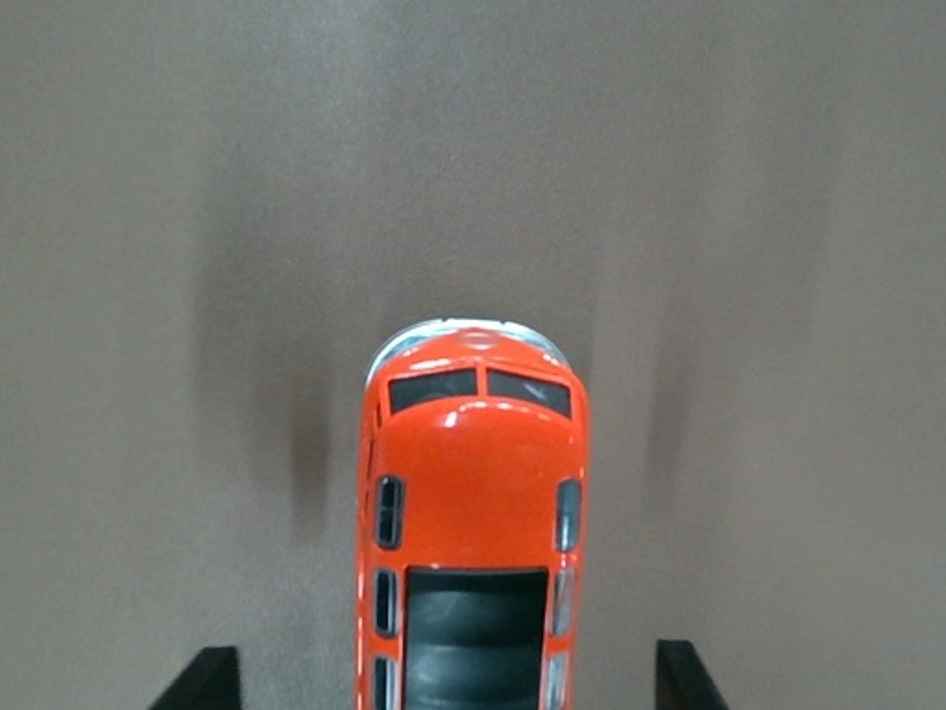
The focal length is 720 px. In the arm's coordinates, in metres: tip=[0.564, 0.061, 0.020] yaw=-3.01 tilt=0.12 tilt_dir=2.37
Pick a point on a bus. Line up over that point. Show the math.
Bus: at (468, 587)
Going straight down, the gripper lands at: (452, 659)
Error right in the image ≈ 0.004 m
Error up in the image ≈ 0.030 m
Image right, in the arm's axes = (cos(yaw), sin(yaw)) = (cos(-3.01), sin(-3.01)) = (-0.991, -0.131)
Image up, in the arm's axes = (-sin(yaw), cos(yaw)) = (0.131, -0.991)
Move = error right * image right + error up * image up = 0.004 * (-0.991, -0.131) + 0.030 * (0.131, -0.991) = (0.000, -0.030) m
Target = tip + move = (0.564, 0.061) + (0.000, -0.030) = (0.564, 0.031) m
Length of the move = sqrt(0.000^2 + (-0.030)^2) = 0.030 m
Lined up before the move (within 0.02 m)? 0.030 >= 0.02, so no
